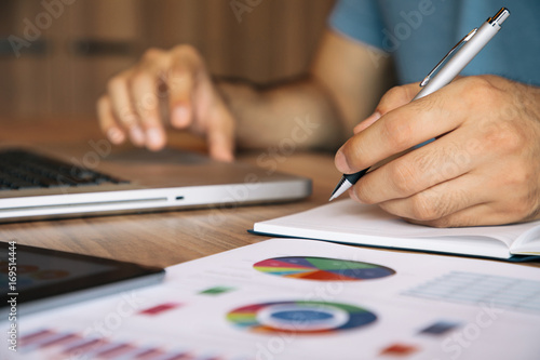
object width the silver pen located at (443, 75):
1 cm.
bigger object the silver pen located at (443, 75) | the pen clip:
The silver pen.
